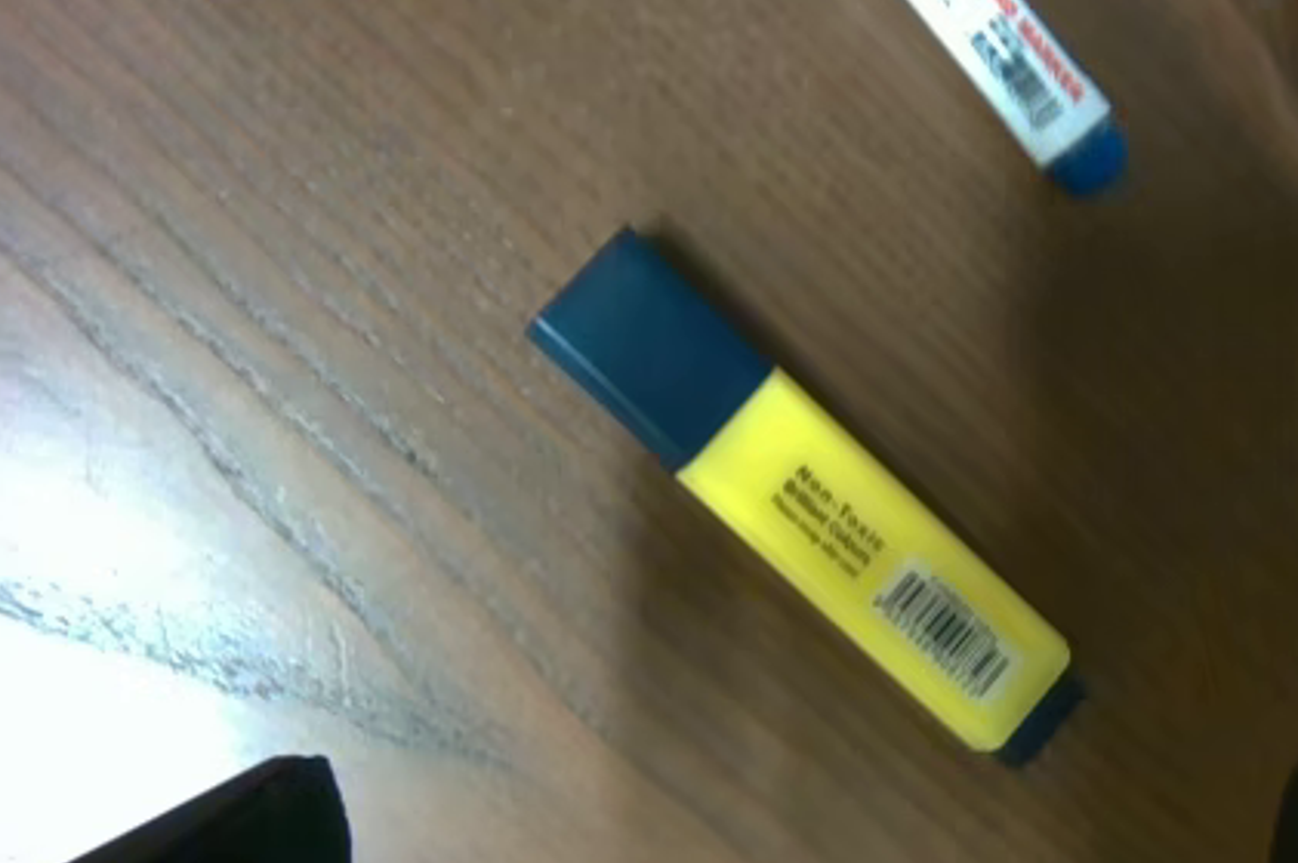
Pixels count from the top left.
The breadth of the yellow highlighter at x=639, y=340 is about 24 mm.
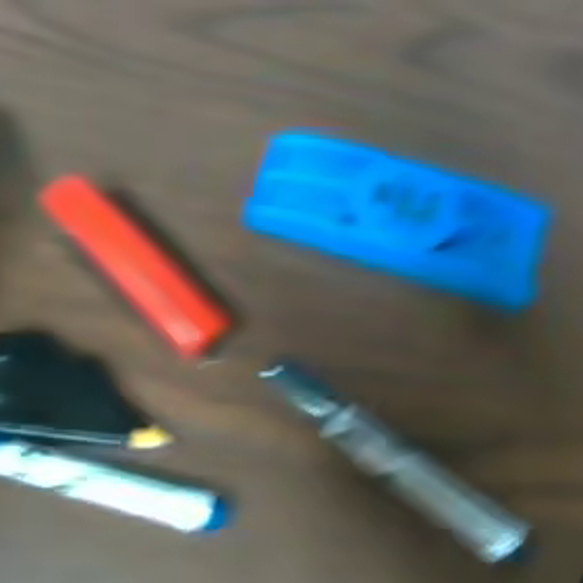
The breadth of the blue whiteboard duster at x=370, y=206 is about 56 mm.
